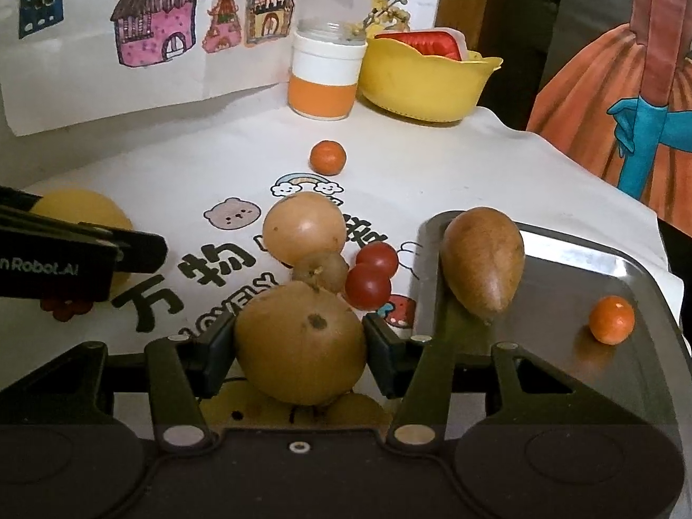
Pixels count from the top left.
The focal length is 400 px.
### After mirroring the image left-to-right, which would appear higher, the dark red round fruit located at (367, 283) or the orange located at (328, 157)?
the orange

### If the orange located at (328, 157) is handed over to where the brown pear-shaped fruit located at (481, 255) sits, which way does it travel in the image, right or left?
right

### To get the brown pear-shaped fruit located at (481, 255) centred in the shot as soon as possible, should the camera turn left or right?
right

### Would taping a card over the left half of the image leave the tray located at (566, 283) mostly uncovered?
yes

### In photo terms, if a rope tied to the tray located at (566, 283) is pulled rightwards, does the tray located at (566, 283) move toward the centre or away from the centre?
away from the centre

